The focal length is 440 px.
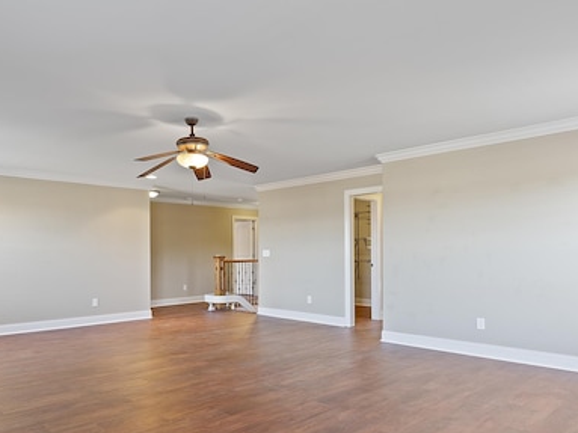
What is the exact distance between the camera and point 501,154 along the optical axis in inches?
210

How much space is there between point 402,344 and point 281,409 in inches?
116

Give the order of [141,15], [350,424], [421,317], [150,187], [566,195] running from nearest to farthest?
[141,15] < [350,424] < [566,195] < [421,317] < [150,187]

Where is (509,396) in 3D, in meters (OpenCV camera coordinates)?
(1.83, 1.53, 3.87)

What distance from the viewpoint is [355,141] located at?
17.5ft

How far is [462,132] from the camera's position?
5.15 meters

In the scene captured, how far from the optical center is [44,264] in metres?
6.61

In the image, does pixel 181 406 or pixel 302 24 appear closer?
pixel 302 24

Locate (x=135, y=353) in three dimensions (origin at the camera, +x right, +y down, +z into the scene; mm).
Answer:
(-1898, 1689, 5068)

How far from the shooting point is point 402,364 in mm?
4834

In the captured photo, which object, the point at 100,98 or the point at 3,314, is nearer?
the point at 100,98

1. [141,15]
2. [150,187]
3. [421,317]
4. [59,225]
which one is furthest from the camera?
[150,187]

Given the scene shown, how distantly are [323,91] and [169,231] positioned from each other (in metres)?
7.20

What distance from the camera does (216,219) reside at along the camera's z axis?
11.1m

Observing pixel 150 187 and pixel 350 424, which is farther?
pixel 150 187

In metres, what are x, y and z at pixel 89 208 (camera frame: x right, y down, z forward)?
(-3.49, -0.13, 7.29)

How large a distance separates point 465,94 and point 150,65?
2578 millimetres

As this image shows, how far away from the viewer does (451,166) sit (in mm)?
5677

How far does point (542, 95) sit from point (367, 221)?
219 inches

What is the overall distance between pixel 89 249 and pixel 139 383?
407 centimetres

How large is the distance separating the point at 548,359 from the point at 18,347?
6.22m

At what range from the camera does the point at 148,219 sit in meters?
8.12

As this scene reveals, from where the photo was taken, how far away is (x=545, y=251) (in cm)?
498
